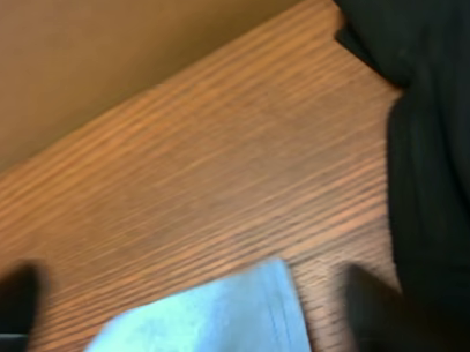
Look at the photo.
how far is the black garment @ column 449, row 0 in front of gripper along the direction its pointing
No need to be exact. 0.17 metres
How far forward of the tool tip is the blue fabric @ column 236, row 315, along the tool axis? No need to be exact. 0.08 metres
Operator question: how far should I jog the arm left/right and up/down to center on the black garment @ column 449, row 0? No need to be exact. 0.16 metres right; 0.06 metres up
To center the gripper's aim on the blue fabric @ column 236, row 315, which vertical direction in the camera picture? down
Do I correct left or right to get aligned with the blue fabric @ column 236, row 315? right
